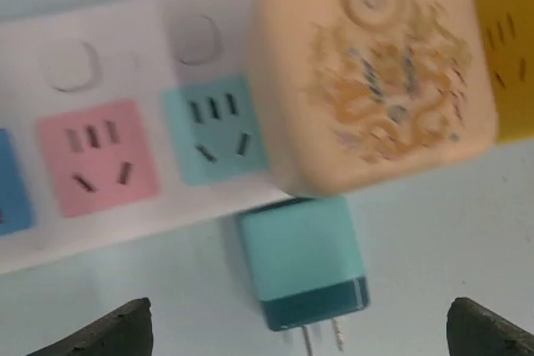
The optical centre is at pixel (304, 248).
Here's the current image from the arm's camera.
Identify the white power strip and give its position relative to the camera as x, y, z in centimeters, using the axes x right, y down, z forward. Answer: (-8.2, -3.7, 17.2)
